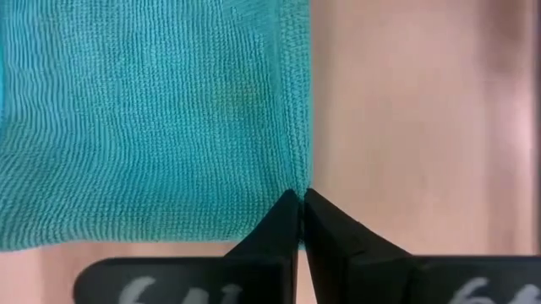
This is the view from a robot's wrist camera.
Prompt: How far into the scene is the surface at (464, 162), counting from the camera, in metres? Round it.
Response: Approx. 0.12 m

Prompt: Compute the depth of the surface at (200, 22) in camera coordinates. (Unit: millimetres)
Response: Approx. 113 mm

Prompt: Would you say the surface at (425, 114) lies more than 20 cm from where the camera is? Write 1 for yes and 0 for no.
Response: 0

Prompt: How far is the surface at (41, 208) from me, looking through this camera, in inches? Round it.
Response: Approx. 4 in

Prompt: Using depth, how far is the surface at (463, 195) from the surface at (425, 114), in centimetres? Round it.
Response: Approx. 4 cm

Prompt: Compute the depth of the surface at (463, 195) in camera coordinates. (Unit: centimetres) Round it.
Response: Approx. 12 cm

